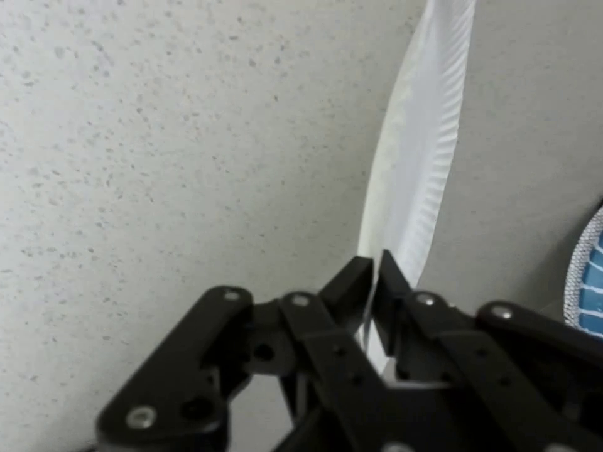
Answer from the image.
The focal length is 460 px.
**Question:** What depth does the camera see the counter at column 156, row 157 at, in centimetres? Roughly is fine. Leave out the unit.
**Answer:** 26

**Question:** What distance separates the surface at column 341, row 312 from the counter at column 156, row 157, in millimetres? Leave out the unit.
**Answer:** 181

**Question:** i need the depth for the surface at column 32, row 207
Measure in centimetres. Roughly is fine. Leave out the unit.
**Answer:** 24

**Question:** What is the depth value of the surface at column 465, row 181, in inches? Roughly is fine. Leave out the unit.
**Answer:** 16

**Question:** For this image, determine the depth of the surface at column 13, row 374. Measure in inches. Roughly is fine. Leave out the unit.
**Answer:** 12

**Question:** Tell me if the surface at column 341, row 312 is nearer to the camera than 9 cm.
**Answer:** No

